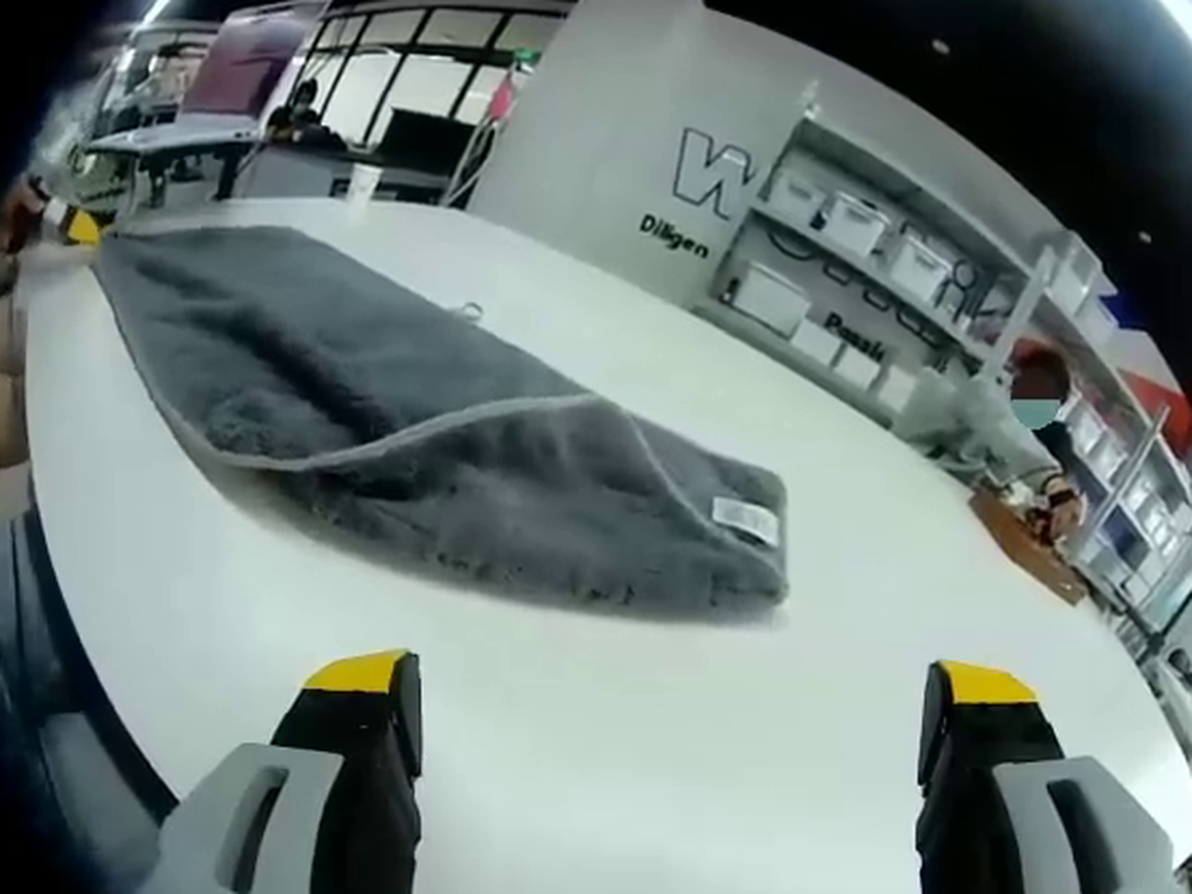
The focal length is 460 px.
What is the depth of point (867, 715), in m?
0.209
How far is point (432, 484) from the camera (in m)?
0.193
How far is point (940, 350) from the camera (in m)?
2.456
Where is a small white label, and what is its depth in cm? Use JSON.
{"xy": [748, 519], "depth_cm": 31.6}
